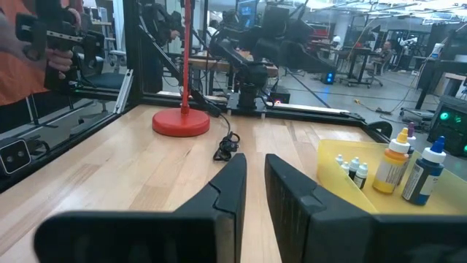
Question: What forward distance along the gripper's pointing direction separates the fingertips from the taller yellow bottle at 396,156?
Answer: 10.3 in

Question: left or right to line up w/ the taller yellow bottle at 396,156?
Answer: Right

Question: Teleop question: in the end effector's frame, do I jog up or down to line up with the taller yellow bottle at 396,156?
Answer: Down

